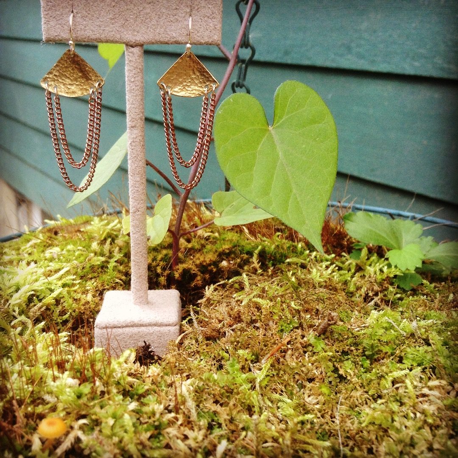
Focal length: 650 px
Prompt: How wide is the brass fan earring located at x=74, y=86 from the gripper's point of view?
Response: 20 mm

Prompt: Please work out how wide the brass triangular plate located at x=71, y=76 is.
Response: 23 mm

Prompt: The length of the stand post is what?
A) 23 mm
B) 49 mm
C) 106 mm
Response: C

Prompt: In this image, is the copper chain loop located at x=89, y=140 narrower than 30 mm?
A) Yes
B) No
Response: A

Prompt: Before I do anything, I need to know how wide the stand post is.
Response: 7 mm

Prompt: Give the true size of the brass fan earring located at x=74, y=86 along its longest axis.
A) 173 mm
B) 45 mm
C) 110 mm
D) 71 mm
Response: D

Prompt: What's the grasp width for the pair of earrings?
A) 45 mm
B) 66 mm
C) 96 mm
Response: B

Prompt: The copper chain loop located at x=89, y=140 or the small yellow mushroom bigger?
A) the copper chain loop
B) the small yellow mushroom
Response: A

